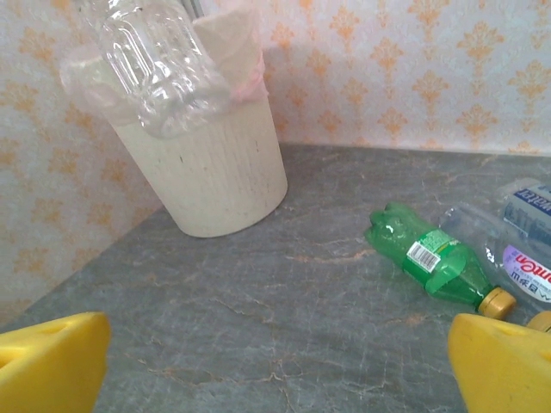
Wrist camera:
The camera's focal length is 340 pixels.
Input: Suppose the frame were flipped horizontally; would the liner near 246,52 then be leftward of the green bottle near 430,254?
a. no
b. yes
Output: a
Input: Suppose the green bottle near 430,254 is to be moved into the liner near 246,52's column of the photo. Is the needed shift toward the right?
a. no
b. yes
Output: a
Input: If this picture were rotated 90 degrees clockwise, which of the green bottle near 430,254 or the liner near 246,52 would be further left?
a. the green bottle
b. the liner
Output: a
